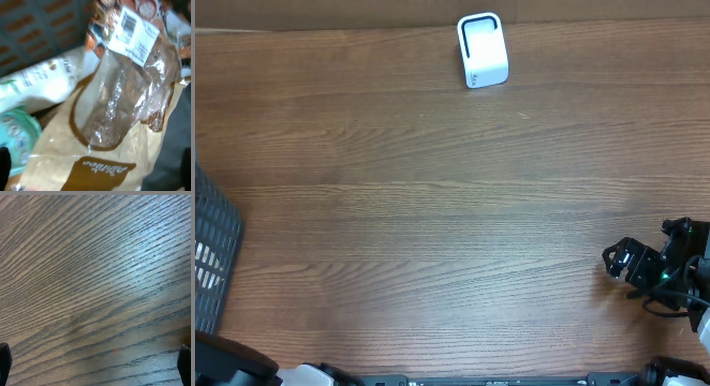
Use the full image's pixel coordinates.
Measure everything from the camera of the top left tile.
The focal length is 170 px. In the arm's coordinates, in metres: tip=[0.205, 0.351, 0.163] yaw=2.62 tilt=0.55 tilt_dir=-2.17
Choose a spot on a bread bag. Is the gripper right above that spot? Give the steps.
Bread bag: at (124, 90)
Going straight down, the gripper lands at: (88, 136)
Error right in the image ≈ 0.036 m
Error up in the image ≈ 0.047 m
Image right, in the arm's axes = (cos(yaw), sin(yaw)) = (cos(2.62), sin(2.62)) = (-0.867, 0.498)
Image up, in the arm's axes = (-sin(yaw), cos(yaw)) = (-0.498, -0.867)
Move = error right · image right + error up · image up = 0.036 · (-0.867, 0.498) + 0.047 · (-0.498, -0.867) = (-0.055, -0.023) m
Goal = tip + move = (0.205, 0.351) + (-0.055, -0.023) = (0.150, 0.328) m
Length of the move = √((-0.055)² + (-0.023)²) = 0.060 m
Lined up (within 0.02 m)? 0.060 ≥ 0.02, so no
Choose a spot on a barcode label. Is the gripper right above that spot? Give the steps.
Barcode label: at (134, 32)
Going straight down, the gripper lands at: (88, 136)
Error right in the image ≈ 0.040 m
Error up in the image ≈ 0.098 m
Image right, in the arm's axes = (cos(yaw), sin(yaw)) = (cos(2.62), sin(2.62)) = (-0.867, 0.498)
Image up, in the arm's axes = (-sin(yaw), cos(yaw)) = (-0.498, -0.867)
Move = error right · image right + error up · image up = 0.040 · (-0.867, 0.498) + 0.098 · (-0.498, -0.867) = (-0.083, -0.065) m
Goal = tip + move = (0.205, 0.351) + (-0.083, -0.065) = (0.122, 0.286) m
Length of the move = √((-0.083)² + (-0.065)²) = 0.105 m
Lined up (within 0.02 m)? 0.105 ≥ 0.02, so no
